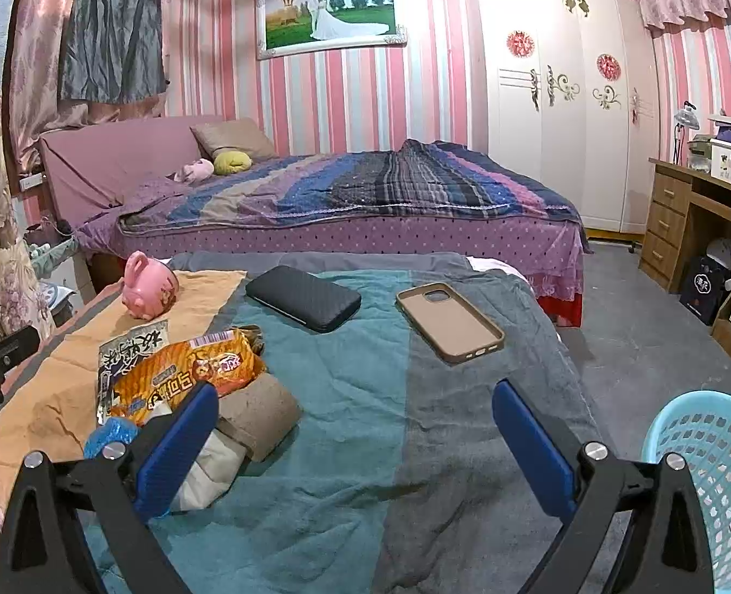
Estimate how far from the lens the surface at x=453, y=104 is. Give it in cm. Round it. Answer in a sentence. Measured from the camera, the surface at x=453, y=104 is 239cm away.
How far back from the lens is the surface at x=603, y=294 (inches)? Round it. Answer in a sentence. The surface at x=603, y=294 sits 55in from the camera.
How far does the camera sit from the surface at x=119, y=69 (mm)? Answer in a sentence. The depth of the surface at x=119, y=69 is 1197mm.
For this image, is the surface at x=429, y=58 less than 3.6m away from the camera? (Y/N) Y.
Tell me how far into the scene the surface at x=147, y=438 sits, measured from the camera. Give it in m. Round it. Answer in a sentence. The z-distance from the camera to the surface at x=147, y=438 is 0.07m.
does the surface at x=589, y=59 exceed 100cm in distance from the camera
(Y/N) Y.
